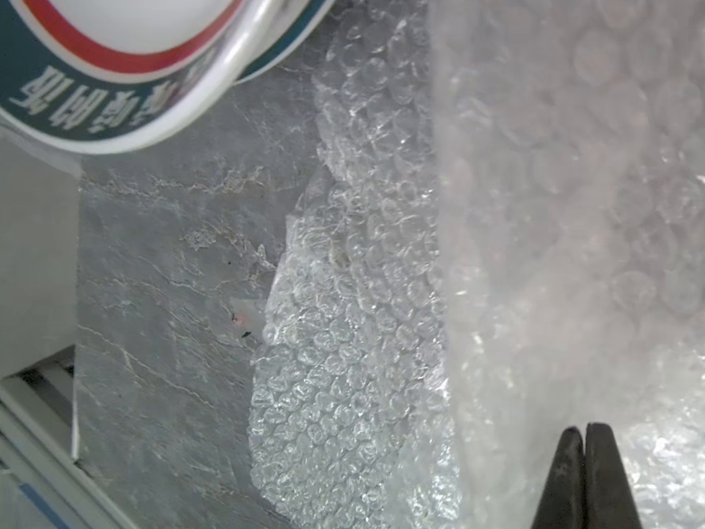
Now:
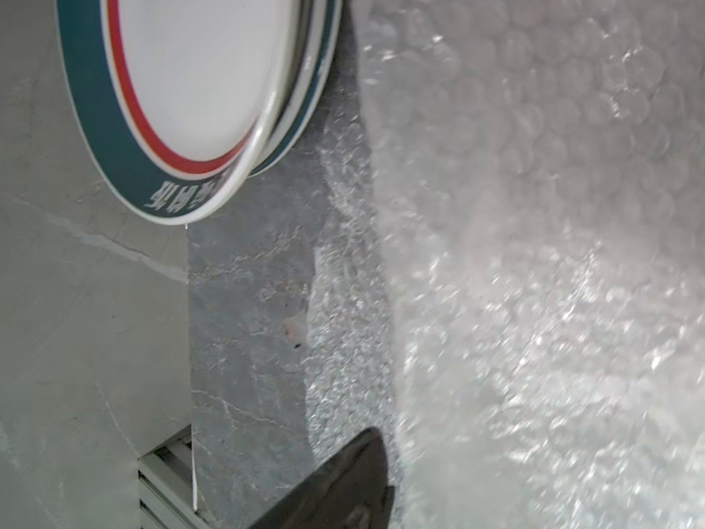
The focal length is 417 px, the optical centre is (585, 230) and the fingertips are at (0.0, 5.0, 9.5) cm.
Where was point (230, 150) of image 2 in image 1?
[175, 48]
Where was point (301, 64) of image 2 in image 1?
out of view
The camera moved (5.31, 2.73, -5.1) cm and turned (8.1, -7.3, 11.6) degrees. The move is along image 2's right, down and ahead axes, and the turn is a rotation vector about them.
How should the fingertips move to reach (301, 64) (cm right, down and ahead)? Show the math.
Match in image 1: out of view, so can't triangulate
Estimated depth ≈ 17.0 cm
Right of the camera ≈ -11.6 cm
Down from the camera ≈ -6.4 cm
Offset = (right, down, depth) - fingertips = (-11.6, -6.4, 17.0) - (0.0, 5.0, 9.5) = (-11.6, -11.4, 7.5) cm
Between the fingers? no
